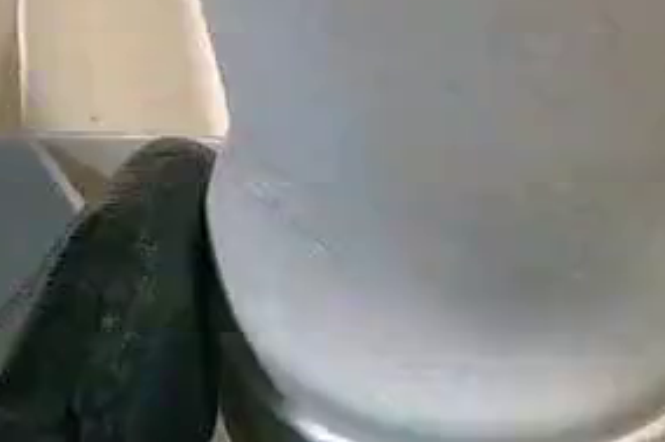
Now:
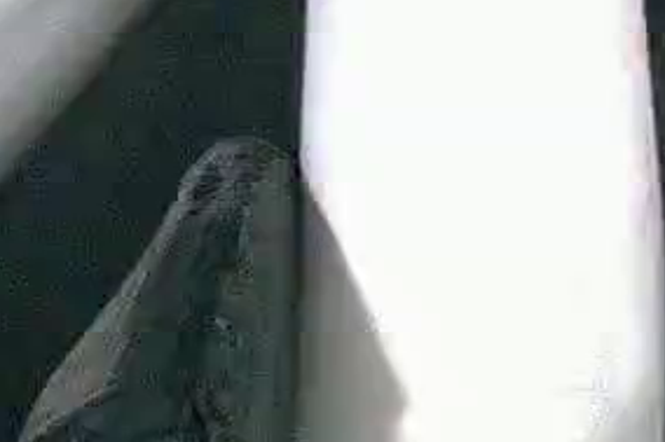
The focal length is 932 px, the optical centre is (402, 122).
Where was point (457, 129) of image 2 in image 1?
out of view
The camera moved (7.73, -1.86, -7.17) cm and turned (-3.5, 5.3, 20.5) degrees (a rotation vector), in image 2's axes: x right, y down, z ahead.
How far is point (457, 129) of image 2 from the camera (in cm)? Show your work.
Same point in image 1: out of view, so can't triangulate
Depth by eye ≈ 9.6 cm
